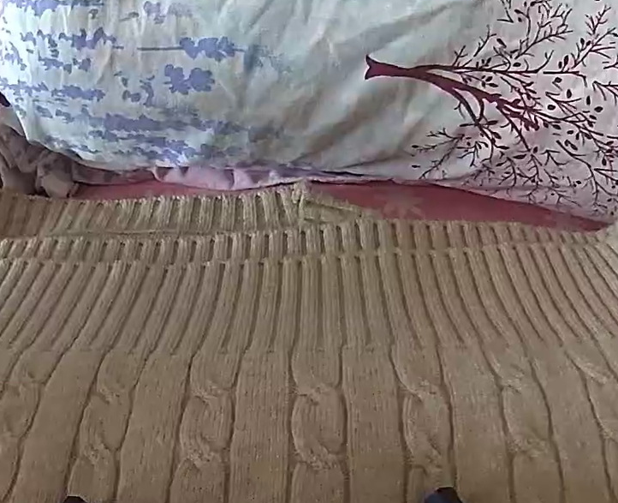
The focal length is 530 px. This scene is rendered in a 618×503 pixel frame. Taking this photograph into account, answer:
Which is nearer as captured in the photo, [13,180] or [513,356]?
[513,356]

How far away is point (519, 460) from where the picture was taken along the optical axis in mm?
113

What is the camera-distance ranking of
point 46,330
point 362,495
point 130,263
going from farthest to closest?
point 130,263
point 46,330
point 362,495

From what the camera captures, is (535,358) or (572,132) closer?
(535,358)

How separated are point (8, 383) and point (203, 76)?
0.11 meters

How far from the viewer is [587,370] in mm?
135

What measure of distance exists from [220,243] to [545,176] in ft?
0.41

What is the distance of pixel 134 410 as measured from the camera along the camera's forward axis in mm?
124

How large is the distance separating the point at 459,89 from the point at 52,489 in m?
0.17

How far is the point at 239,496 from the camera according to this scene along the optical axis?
10.7 cm

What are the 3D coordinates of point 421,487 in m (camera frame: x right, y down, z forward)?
(0.026, 0.052, 0.109)

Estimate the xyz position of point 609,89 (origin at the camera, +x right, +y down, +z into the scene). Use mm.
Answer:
(103, -61, 156)

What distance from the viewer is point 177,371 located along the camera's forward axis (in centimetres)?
13.6

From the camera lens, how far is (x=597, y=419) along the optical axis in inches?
4.80

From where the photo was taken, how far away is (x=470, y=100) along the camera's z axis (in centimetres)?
16.9

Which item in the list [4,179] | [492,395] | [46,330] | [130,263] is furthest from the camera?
[4,179]

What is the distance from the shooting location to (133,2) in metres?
0.15

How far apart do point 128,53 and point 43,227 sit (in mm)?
86

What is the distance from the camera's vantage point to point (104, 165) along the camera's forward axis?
8.44 inches

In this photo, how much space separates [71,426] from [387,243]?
11.8 cm

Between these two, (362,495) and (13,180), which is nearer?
(362,495)

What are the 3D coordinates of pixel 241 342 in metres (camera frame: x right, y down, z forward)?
(-0.019, 0.026, 0.147)
